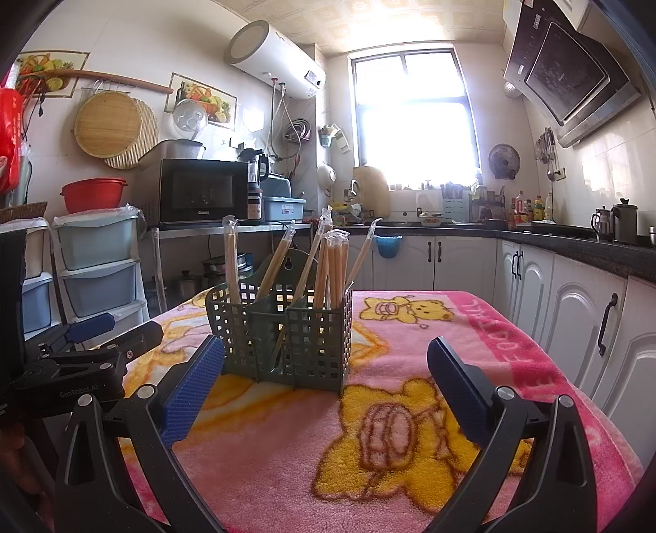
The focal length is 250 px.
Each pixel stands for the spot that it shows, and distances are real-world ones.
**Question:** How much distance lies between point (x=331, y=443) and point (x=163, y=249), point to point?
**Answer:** Approximately 50.9 in.

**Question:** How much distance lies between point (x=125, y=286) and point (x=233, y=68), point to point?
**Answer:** Approximately 66.4 in.

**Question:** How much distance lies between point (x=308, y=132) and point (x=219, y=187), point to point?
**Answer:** Approximately 50.8 in.

